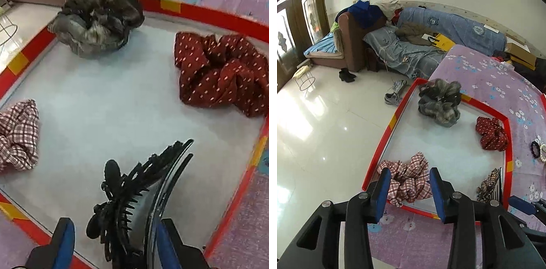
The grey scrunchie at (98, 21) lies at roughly 23.7 cm from the camera.
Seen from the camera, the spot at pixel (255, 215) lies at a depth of 16.3 cm.
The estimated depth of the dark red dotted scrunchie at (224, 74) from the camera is 18.5 cm.
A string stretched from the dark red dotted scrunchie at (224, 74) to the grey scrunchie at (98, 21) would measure 13.2 cm.
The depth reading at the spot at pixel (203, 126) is 20.3 cm.
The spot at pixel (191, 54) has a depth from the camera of 20.3 cm.
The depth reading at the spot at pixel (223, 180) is 17.9 cm.
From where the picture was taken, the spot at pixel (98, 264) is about 16.5 cm away.
